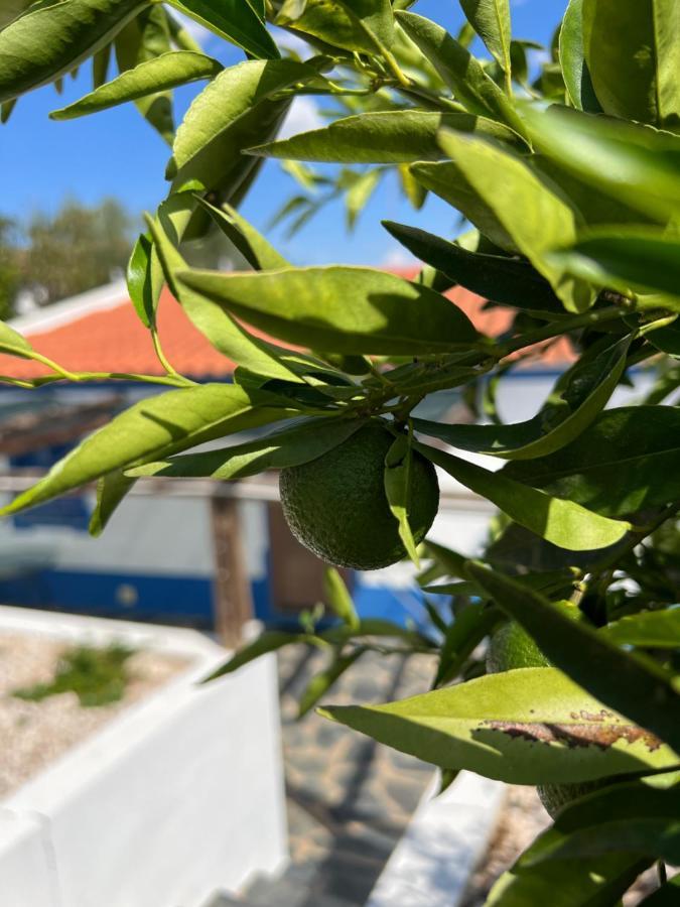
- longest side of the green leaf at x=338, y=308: 0.10 meters.
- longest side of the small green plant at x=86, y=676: 0.31 meters.
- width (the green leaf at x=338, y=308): 0.03 meters.
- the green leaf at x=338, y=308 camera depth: 0.41 meters.
